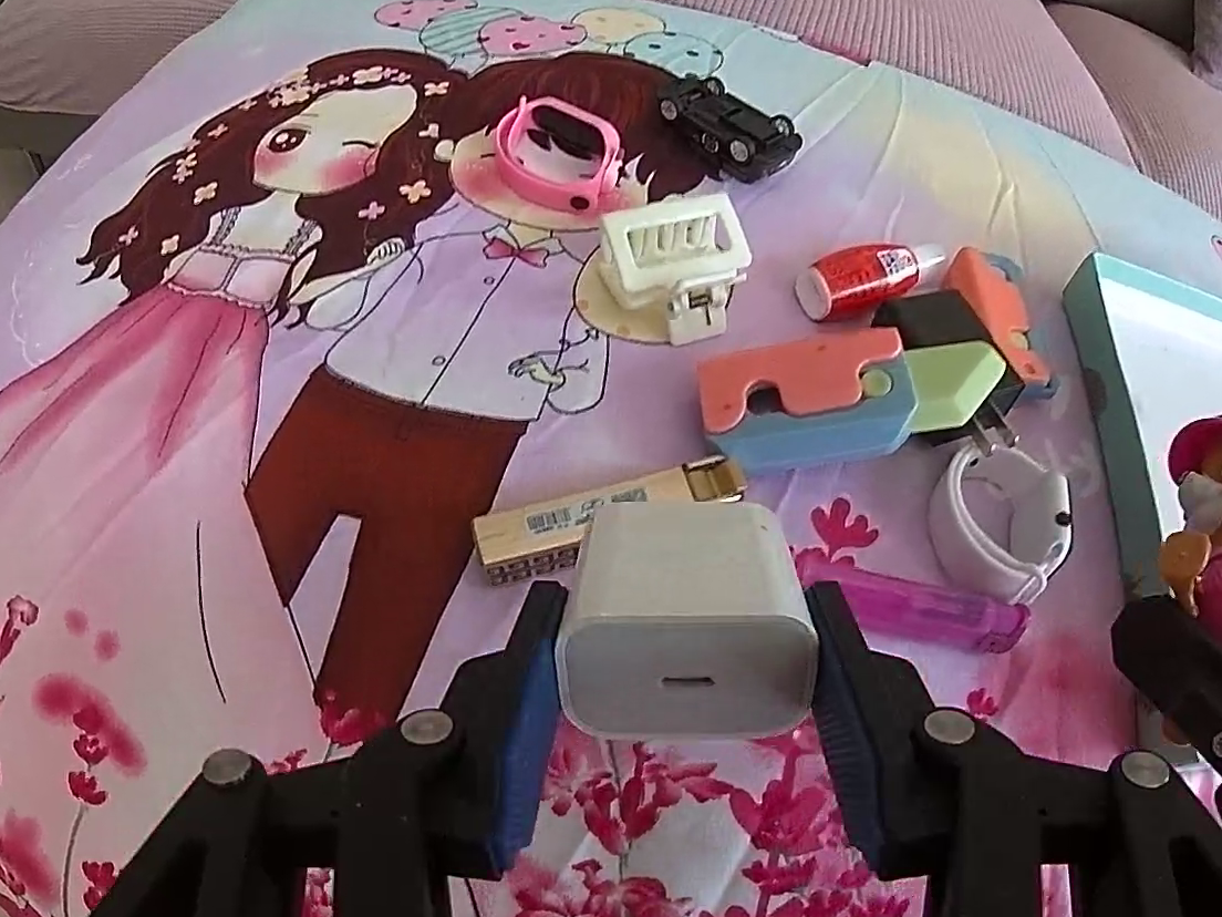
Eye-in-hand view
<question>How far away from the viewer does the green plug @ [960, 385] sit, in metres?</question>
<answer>0.207 metres.</answer>
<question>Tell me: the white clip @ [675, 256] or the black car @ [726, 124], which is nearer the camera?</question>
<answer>The white clip.</answer>
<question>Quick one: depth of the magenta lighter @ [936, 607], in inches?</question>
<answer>7.6 inches.</answer>
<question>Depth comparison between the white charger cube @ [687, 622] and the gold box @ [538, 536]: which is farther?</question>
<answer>The gold box.</answer>
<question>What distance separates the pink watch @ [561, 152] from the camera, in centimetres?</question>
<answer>29.1 centimetres.</answer>
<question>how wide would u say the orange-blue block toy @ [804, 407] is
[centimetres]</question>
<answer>4.2 centimetres.</answer>
